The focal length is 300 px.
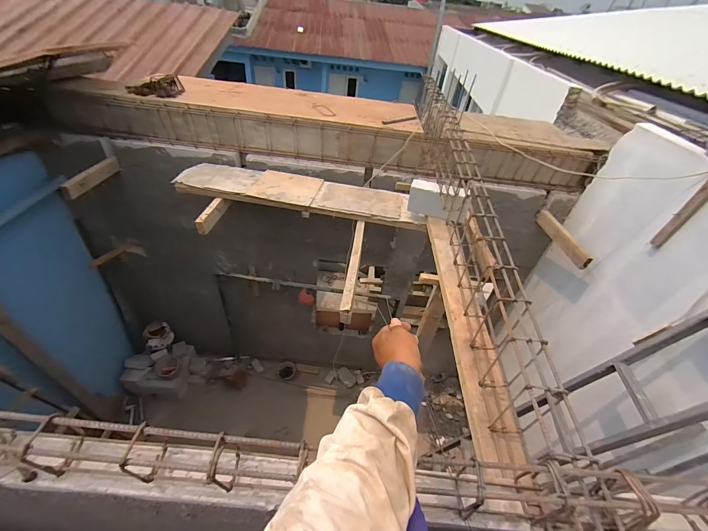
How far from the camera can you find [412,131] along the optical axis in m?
2.263

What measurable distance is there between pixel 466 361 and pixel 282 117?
82.19 inches

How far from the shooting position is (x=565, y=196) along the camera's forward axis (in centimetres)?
236.2

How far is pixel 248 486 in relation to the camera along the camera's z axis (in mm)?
675

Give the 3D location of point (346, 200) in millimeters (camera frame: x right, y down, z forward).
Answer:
(-51, -470, 2163)

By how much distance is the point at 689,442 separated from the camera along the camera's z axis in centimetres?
135.5

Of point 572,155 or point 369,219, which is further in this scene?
point 572,155

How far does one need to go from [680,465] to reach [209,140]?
338.1 cm

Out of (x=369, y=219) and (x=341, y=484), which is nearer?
(x=341, y=484)

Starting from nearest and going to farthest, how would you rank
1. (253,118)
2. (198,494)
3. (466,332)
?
(198,494)
(466,332)
(253,118)

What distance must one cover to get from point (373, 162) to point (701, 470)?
245.8 cm

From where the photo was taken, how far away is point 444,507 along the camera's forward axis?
682 millimetres

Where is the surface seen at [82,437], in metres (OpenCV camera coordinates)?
(-0.639, 0.405, 0.708)

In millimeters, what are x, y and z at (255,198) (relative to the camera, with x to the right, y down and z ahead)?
(-692, -475, 2100)

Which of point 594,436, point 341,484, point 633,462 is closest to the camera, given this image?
point 341,484

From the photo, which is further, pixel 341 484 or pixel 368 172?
pixel 368 172

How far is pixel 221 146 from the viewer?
2.379 metres

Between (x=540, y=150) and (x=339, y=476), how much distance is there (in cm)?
263.0

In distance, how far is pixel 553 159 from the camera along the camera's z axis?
2259 millimetres

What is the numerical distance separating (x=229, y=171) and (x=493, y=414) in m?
2.285

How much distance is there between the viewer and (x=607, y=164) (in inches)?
86.89

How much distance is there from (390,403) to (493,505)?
1.973 ft

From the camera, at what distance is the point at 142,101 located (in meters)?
2.185
